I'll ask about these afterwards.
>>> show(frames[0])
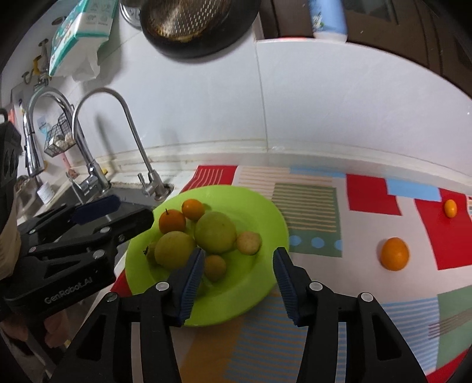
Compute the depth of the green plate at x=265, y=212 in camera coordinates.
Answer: 241 millimeters
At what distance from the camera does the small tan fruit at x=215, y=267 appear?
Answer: 181 millimeters
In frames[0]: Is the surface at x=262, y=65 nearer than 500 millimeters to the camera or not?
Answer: yes
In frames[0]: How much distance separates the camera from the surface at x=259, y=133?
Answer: 317 millimeters
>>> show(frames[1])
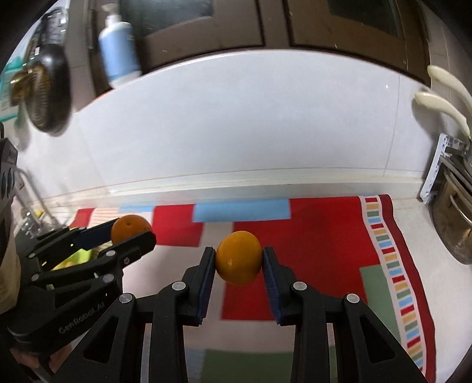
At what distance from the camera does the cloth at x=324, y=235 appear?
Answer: 237 millimeters
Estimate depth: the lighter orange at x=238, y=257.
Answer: 105 millimeters
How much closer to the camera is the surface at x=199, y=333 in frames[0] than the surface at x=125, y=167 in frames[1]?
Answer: 156 millimeters
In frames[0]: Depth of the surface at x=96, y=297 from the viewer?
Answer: 170 millimeters
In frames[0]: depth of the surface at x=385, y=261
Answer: 151 millimeters
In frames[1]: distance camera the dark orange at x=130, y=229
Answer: 135 millimeters
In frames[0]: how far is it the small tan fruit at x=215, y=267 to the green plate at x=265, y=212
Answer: 102 millimeters
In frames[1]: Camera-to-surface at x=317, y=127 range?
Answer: 233 millimeters
